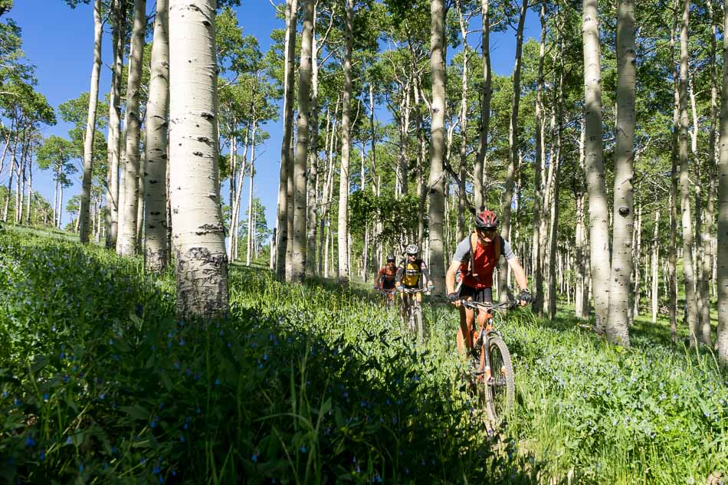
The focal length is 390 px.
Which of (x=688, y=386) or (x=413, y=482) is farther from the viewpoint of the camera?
(x=688, y=386)

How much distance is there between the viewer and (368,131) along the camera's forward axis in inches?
1437

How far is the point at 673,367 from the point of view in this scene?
4469 millimetres

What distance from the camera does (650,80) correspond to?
703 inches

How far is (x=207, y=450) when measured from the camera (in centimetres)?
154

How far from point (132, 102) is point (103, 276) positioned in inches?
324

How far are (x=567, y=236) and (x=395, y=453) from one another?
4514 cm

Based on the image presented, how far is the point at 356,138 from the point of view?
116 feet

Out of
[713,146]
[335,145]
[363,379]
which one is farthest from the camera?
[335,145]

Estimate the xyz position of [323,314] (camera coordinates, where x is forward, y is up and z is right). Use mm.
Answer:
(5809, -1073, -611)

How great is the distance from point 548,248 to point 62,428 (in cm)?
3090

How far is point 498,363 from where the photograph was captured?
14.7 feet

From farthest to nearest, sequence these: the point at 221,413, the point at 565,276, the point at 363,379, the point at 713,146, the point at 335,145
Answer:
the point at 565,276 → the point at 335,145 → the point at 713,146 → the point at 363,379 → the point at 221,413

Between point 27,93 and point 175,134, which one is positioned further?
point 27,93

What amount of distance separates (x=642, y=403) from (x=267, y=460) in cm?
371

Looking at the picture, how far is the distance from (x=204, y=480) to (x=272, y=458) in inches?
10.9

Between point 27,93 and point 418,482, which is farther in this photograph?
point 27,93

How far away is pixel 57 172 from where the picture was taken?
49188mm

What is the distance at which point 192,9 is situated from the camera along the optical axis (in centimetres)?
391

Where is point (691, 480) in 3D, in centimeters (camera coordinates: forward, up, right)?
(286, -175, 240)

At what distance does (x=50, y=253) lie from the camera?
604 cm

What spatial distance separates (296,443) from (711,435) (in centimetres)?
357

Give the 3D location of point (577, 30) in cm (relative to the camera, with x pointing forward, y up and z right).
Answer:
(1777, 967, 972)
